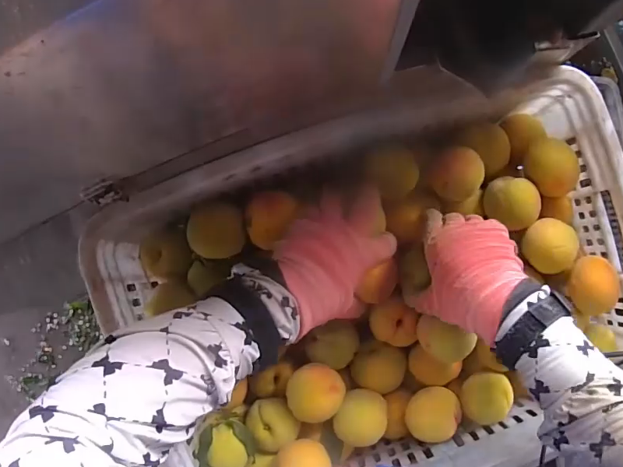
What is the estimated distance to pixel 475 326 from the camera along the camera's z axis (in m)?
0.377

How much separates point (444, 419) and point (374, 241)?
19.8cm

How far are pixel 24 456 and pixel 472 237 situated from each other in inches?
14.82

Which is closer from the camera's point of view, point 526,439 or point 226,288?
point 226,288

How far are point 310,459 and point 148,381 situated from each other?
24.8cm

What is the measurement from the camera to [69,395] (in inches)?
9.40

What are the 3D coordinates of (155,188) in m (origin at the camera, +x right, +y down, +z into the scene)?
(-0.135, -0.043, 0.402)

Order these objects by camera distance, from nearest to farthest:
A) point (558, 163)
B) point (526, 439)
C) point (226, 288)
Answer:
point (226, 288), point (526, 439), point (558, 163)

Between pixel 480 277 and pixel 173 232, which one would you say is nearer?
pixel 480 277

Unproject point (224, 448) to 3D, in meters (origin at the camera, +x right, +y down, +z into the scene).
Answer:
(-0.089, 0.210, 0.433)

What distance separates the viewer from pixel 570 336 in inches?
12.84

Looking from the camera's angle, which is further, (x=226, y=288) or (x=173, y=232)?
(x=173, y=232)

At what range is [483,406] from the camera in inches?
17.89

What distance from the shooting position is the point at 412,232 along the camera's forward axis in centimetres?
47.6

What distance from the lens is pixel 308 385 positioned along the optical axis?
454 mm

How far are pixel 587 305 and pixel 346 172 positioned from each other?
0.986ft

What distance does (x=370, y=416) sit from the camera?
460 millimetres

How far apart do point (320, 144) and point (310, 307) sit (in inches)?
5.71

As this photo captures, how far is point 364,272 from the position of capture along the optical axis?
43.8 cm

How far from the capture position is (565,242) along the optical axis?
45.9 centimetres

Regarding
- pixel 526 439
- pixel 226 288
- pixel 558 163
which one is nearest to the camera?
pixel 226 288

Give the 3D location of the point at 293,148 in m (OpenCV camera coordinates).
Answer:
(-0.016, -0.075, 0.415)

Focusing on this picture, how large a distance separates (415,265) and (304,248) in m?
0.130
